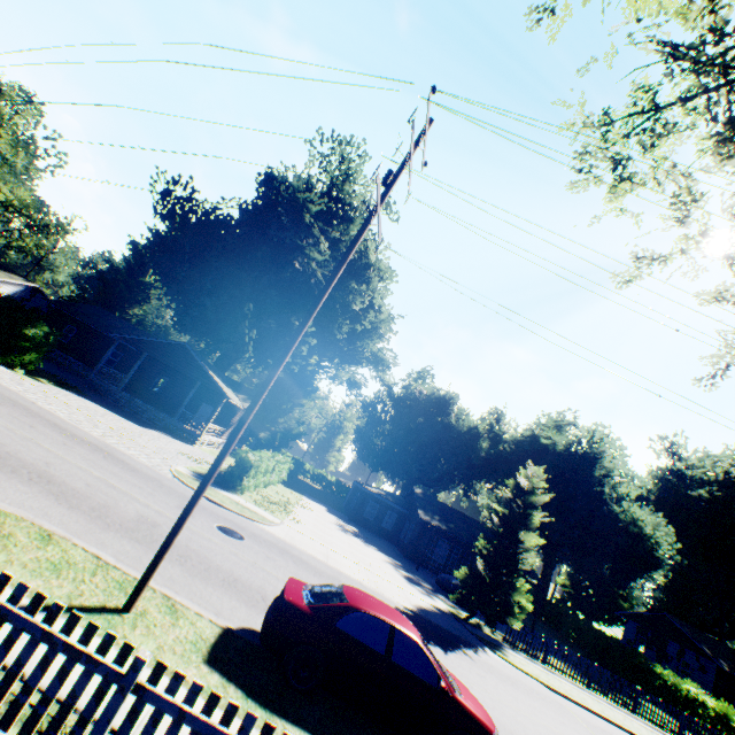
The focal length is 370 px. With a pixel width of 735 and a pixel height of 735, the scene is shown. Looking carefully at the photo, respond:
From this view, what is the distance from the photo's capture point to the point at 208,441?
3105 cm

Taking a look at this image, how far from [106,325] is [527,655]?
41809 millimetres

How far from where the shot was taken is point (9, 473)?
8.54 metres

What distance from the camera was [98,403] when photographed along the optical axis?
2447 cm

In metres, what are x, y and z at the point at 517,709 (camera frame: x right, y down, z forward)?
(4.50, 10.26, 11.03)

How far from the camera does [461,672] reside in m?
11.5

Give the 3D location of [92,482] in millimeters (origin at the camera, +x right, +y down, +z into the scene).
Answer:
(-7958, 3339, 10633)

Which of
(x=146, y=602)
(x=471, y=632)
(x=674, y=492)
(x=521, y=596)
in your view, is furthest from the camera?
(x=674, y=492)

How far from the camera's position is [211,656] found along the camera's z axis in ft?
19.6

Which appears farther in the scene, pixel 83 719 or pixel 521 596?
pixel 521 596

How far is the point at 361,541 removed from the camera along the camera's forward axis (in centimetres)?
2667

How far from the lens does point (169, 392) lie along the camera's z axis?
34.1 m

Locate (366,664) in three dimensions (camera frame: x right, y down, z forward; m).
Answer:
(-0.01, 5.22, 6.46)

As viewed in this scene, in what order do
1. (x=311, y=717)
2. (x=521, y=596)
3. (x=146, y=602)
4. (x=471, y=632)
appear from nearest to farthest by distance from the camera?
(x=311, y=717)
(x=146, y=602)
(x=471, y=632)
(x=521, y=596)

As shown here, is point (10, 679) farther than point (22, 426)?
No

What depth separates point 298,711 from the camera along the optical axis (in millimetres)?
5781

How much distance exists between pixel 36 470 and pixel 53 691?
27.4 feet

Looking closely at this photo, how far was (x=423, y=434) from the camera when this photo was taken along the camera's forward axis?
56562mm

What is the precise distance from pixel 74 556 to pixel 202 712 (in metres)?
4.93

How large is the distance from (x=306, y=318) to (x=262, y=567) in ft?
27.2

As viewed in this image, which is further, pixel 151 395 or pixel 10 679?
pixel 151 395

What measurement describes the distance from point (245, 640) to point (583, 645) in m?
40.3

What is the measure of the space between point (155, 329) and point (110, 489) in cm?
6580
